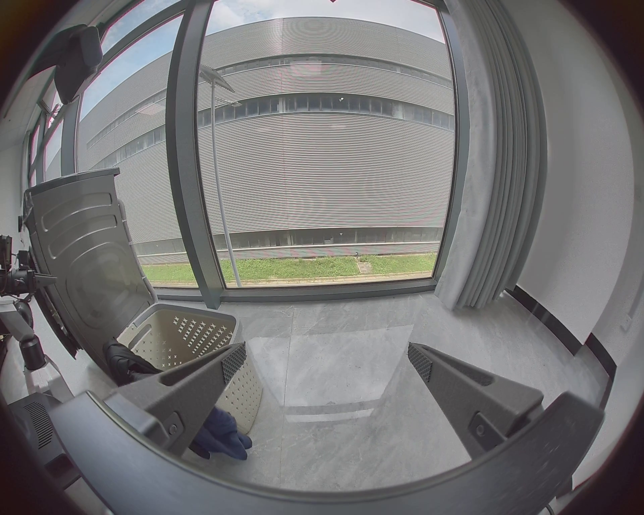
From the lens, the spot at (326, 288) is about 106 centimeters away.
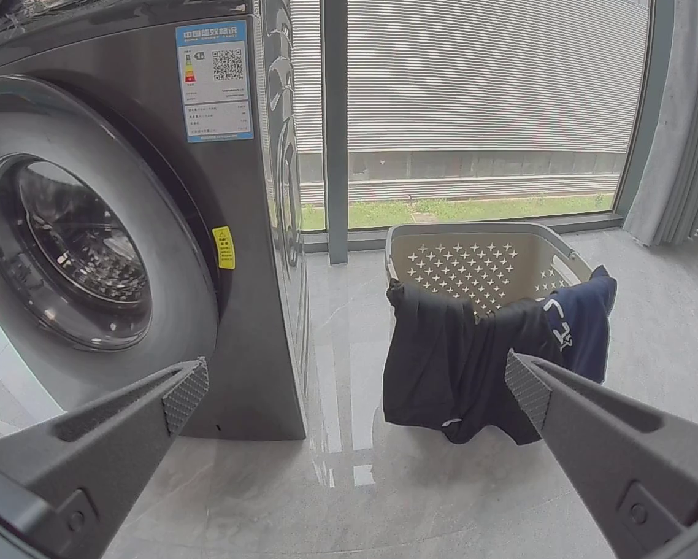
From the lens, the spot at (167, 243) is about 29 centimeters away.
